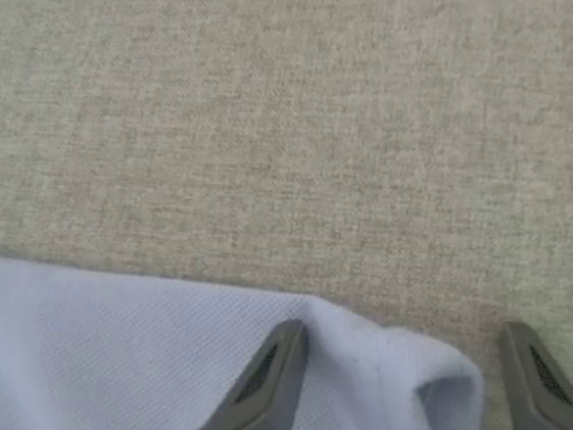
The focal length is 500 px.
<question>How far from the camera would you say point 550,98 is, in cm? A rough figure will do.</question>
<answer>about 10 centimetres</answer>
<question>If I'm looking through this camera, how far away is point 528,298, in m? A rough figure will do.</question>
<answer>about 0.09 metres</answer>
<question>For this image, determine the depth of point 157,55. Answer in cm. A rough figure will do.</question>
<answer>about 15 centimetres</answer>
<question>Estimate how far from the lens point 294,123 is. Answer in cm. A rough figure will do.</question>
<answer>about 12 centimetres</answer>
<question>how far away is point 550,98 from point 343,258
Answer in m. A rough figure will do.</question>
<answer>about 0.06 metres</answer>
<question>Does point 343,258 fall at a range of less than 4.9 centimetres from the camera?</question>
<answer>no</answer>
